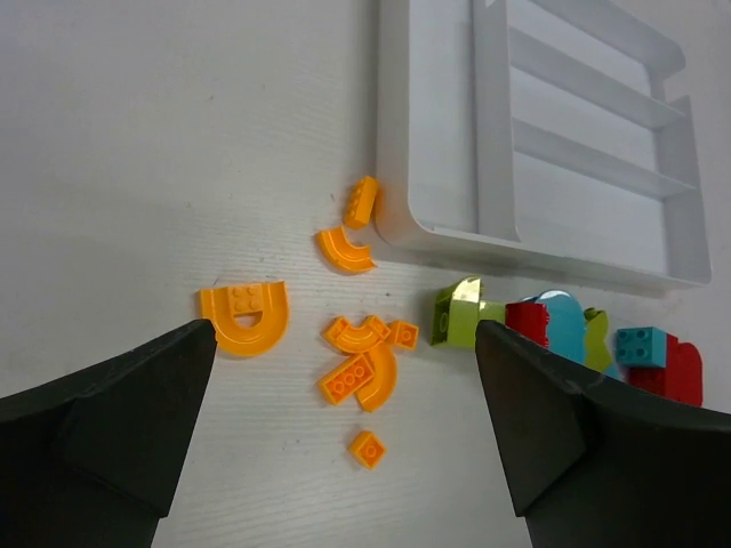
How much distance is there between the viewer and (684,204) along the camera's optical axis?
0.452m

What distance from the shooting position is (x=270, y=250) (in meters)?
0.264

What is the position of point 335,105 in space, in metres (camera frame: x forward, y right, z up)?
(0.301, -0.022, 0.118)

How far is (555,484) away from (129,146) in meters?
0.248

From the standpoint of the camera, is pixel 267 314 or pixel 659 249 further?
pixel 659 249

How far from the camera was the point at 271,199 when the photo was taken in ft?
0.884

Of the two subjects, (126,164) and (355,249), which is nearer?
(126,164)

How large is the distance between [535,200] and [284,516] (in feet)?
0.989

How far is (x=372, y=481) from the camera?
0.270m

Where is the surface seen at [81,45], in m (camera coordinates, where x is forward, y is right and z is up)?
(0.234, -0.151, 0.125)

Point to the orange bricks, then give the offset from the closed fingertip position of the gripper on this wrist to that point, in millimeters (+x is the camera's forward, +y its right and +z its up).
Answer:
(363, 371), offset (120, 3, -39)

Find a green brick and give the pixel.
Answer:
[460, 314]

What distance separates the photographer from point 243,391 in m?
0.244

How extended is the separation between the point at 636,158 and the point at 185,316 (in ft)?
1.511

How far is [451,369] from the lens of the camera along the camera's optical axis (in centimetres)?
31.1

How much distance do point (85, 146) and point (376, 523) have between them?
265 millimetres

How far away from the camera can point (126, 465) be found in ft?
0.307

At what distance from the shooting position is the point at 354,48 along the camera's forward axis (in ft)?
1.037

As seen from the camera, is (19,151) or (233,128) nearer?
(19,151)
